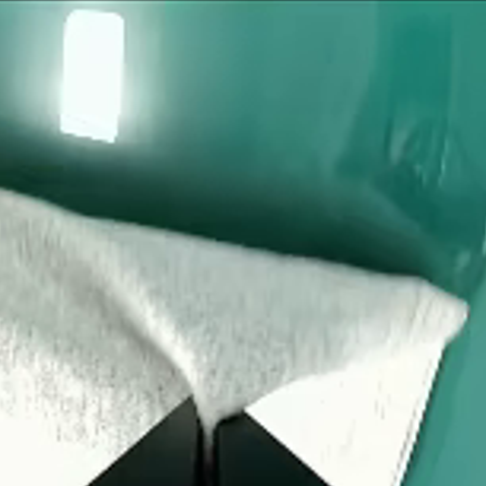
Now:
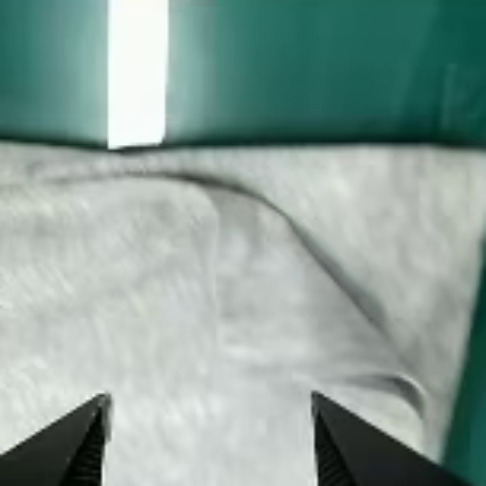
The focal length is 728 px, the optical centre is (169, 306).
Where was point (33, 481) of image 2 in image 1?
on the gripper
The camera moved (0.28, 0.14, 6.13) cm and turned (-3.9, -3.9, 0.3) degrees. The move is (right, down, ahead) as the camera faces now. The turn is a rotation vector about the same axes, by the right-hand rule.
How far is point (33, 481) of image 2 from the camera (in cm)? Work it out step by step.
Match in image 1: it moves with the camera, so can't triangulate
Depth ~ 11.9 cm
